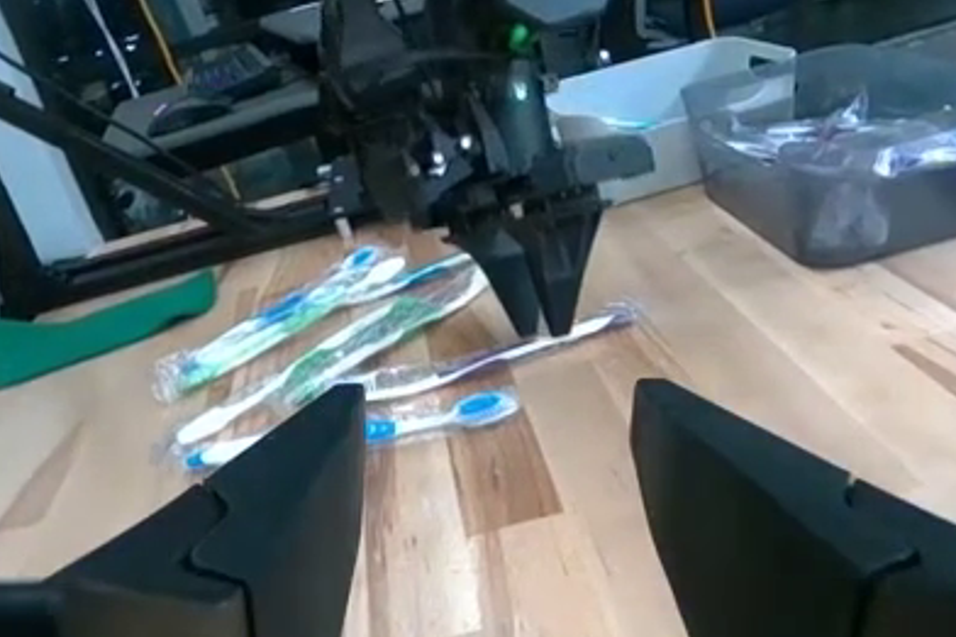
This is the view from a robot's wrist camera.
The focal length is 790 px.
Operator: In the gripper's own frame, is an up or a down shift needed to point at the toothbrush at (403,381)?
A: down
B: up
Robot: A
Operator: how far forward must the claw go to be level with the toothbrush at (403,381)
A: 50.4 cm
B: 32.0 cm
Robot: B
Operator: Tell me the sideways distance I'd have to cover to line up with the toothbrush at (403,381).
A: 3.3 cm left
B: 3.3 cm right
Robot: A
